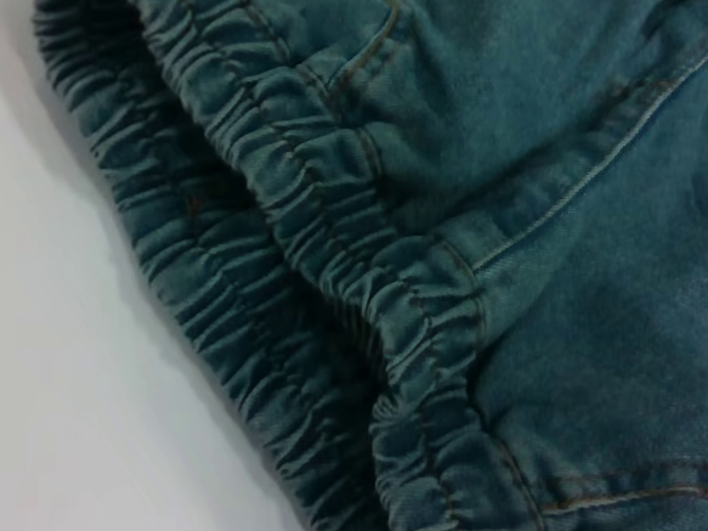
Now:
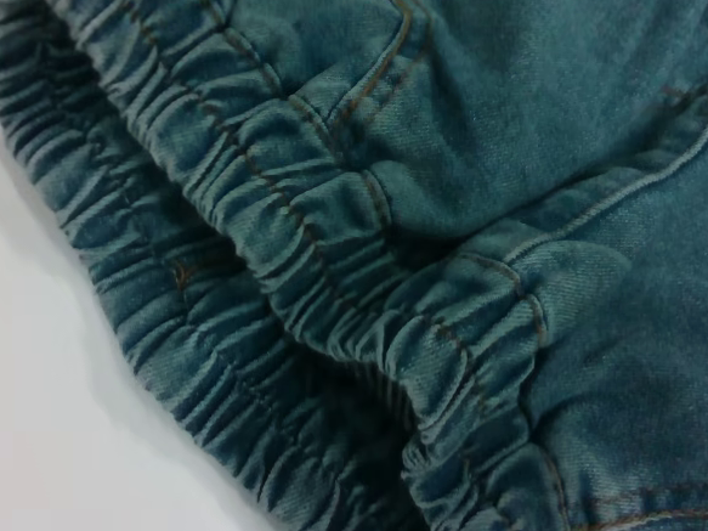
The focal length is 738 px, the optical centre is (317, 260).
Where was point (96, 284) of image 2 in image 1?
[119, 203]
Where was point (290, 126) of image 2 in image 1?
[297, 88]
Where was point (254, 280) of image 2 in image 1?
[260, 212]
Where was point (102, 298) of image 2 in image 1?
[123, 215]
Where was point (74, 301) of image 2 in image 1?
[99, 220]
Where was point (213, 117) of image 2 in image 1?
[233, 74]
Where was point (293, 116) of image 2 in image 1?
[299, 80]
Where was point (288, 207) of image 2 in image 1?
[292, 152]
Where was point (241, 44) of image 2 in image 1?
[259, 19]
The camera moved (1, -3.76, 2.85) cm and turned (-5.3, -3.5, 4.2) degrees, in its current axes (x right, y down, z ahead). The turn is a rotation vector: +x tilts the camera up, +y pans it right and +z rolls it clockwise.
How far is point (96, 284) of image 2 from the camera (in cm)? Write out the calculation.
Same point in image 1: (119, 203)
Lens distortion: small
Without the rotation = (119, 203) rotated by (5.3, 3.5, -4.2) degrees = (159, 148)
Disparity in y = 148 − 284 = -136 px
Pixels from centre = 148 − 260 = -112 px
Depth = (focal length × move down − pixels from centre × move ahead) / disparity = (738 × (-3.76) − (-112) × 2.85) / (-136) = (-2774.88 − (-319.2)) / (-136) = -2455.68 / (-136) = 18.1 cm
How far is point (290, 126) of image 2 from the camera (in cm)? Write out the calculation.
Same point in image 1: (297, 88)
Lens distortion: small
Without the rotation = (297, 88) rotated by (5.3, 3.5, -4.2) degrees = (327, 15)
Disparity in y = 15 − 126 = -111 px
Pixels from centre = 15 − 260 = -245 px
Depth = (focal length × move down − pixels from centre × move ahead) / disparity = (738 × (-3.76) − (-245) × 2.85) / (-111) = (-2774.88 − (-698.25)) / (-111) = -2076.63 / (-111) = 18.7 cm
